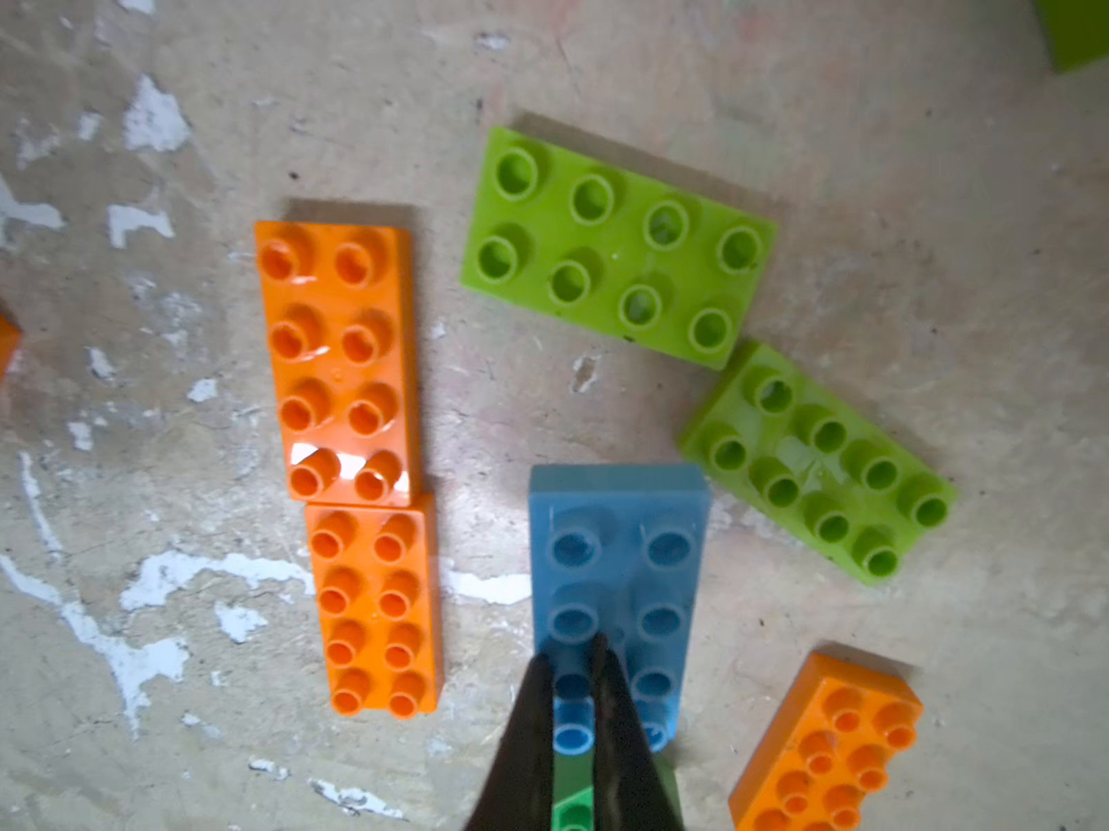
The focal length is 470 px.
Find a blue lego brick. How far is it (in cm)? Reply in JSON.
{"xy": [619, 521], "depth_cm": 8.3}
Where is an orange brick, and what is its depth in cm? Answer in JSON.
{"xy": [845, 719], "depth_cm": 13.5}
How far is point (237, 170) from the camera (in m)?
0.108
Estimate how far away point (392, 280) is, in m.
0.105
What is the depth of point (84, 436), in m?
0.128
